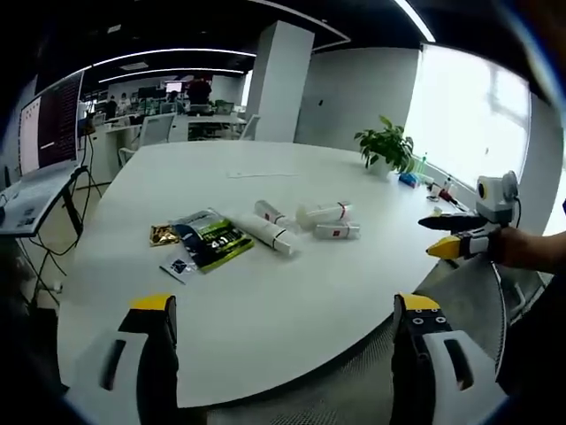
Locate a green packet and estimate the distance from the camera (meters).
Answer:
(212, 239), 0.337 meters

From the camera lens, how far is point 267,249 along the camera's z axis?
349 mm

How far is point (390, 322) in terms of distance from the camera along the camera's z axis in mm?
246

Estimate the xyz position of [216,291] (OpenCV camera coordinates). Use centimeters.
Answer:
(-10.5, 11.9, 24.8)

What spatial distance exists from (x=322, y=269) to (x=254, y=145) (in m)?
0.919

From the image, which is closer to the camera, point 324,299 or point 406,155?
point 324,299

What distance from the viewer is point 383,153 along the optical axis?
3.040 feet

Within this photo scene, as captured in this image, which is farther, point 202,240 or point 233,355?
point 202,240

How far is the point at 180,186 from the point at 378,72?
323.9 cm

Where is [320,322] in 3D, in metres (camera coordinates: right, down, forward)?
(0.049, 0.160, 0.234)

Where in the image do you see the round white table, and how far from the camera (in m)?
(265,292), 0.266 m

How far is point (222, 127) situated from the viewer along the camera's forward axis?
326.7 cm

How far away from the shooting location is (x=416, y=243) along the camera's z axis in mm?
455

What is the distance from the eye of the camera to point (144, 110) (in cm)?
311.0

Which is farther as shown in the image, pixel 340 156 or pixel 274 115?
pixel 274 115

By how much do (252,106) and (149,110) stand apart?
2918 mm

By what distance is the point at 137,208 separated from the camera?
0.362 meters

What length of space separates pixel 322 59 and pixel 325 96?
101.2cm

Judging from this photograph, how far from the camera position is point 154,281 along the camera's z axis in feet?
0.746
